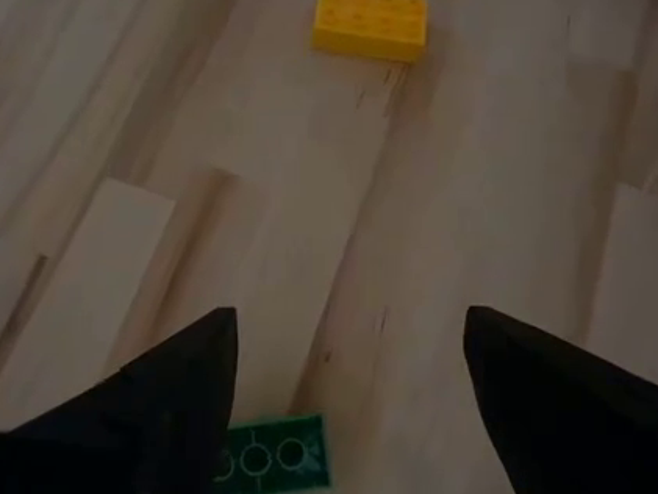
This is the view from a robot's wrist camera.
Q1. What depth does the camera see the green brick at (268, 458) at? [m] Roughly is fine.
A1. 0.22 m

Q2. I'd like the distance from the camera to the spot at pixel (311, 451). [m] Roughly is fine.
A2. 0.22 m

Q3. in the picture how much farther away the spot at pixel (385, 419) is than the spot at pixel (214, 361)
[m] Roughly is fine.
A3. 0.17 m

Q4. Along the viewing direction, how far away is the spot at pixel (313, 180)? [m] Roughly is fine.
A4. 0.28 m

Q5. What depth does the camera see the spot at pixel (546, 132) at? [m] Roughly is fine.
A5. 0.30 m

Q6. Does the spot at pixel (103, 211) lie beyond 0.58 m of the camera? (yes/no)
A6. no

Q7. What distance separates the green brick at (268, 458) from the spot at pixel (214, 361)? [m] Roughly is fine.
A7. 0.15 m

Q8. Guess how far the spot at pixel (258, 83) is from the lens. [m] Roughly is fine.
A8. 0.29 m

